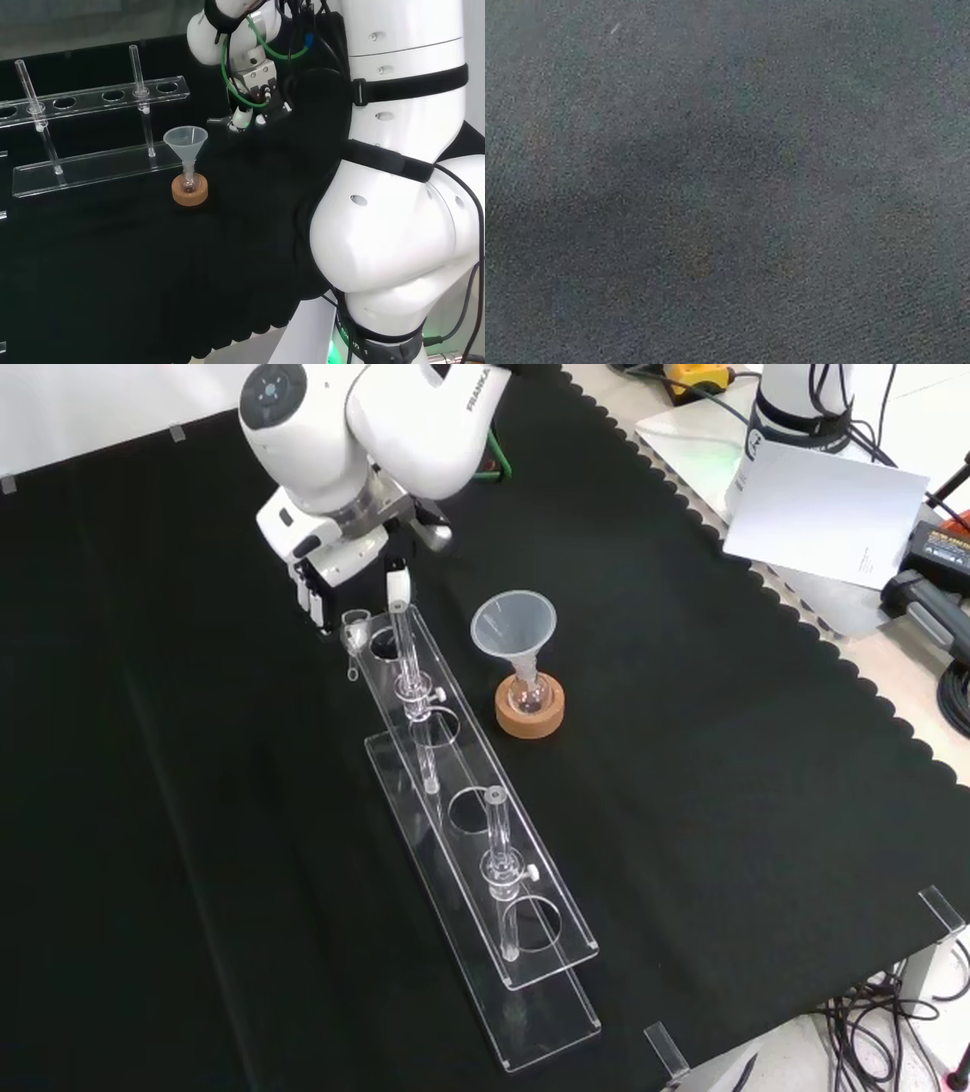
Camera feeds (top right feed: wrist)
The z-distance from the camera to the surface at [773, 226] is 7.0 inches.
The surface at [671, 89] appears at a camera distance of 7.4 inches.
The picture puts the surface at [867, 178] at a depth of 7.4 inches.
